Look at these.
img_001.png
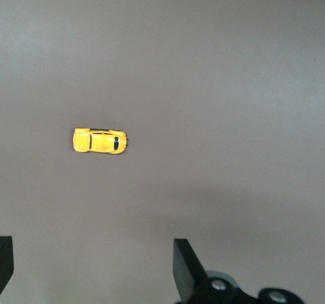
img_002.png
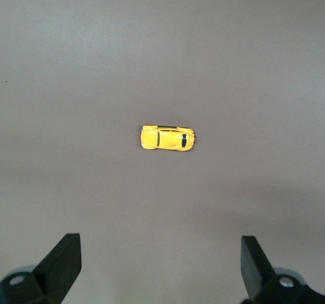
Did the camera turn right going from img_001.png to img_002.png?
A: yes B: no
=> B
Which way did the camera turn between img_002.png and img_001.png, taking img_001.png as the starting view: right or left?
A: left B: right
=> A
